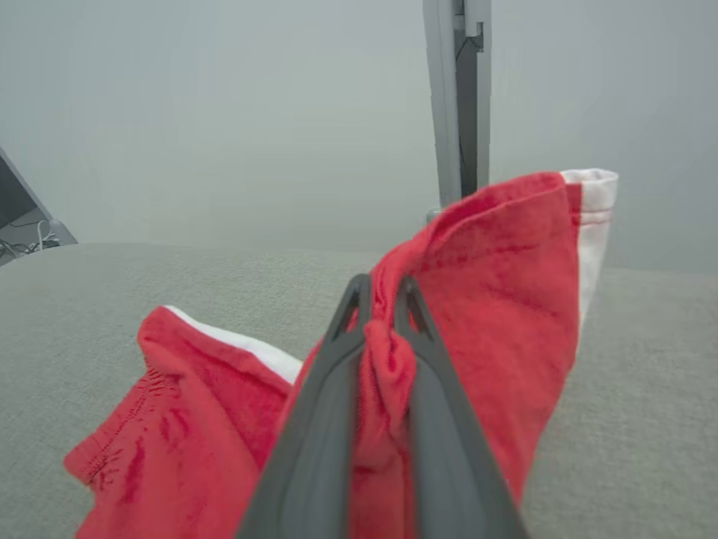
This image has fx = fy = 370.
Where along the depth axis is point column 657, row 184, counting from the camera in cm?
49.8

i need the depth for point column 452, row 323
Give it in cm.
12.1

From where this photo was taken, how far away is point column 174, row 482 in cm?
18.2

